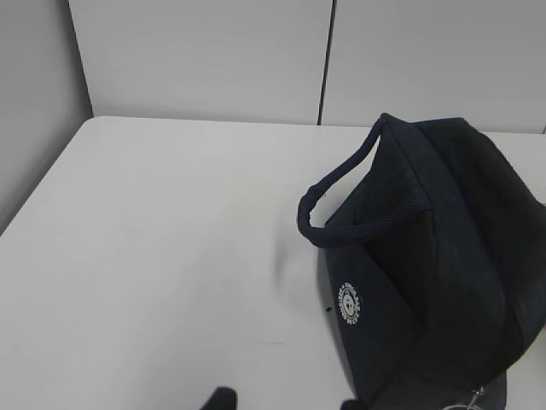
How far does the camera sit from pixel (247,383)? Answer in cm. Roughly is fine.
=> Close to 36 centimeters.
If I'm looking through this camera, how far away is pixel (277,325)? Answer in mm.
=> It's 397 millimeters away.
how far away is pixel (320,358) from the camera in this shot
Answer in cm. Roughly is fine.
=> About 38 centimeters.
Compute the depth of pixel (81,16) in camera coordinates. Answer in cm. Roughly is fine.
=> Roughly 58 centimeters from the viewpoint.
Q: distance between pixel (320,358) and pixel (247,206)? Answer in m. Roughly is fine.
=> That's roughly 0.20 meters.
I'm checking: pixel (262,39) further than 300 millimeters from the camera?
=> Yes
